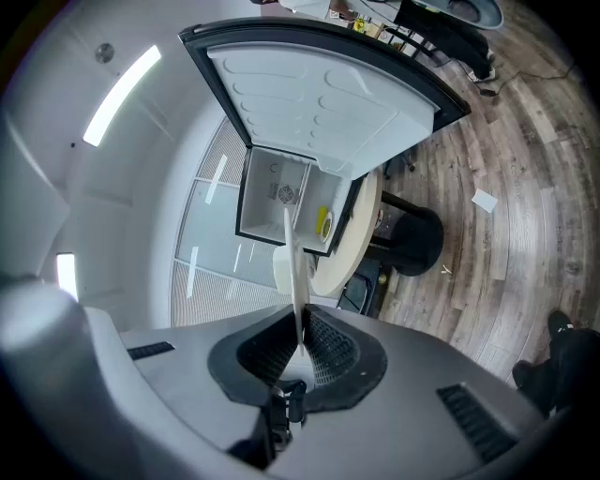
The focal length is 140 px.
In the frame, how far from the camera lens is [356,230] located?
503 millimetres

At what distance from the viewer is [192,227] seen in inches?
62.39

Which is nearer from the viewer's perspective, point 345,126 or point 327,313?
point 327,313

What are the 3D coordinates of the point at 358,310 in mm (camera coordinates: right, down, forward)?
(545, 697, 1202)

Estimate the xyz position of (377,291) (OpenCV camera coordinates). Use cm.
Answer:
(67.9, 47.9, 112.8)

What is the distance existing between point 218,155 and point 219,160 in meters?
0.096

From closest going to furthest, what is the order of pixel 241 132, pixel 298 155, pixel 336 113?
pixel 336 113, pixel 241 132, pixel 298 155

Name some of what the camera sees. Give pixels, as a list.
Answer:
- plate (292, 266)

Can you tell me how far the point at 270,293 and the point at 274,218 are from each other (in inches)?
47.14

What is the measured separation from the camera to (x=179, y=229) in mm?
1552

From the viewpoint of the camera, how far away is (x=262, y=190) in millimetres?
722

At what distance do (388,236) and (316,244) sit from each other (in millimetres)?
969

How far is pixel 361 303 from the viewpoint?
120.2 cm

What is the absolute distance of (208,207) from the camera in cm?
161.0

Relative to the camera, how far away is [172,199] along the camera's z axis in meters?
1.564

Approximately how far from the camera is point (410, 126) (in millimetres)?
162

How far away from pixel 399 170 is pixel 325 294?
1461 millimetres

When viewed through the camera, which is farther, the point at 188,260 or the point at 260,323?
the point at 188,260
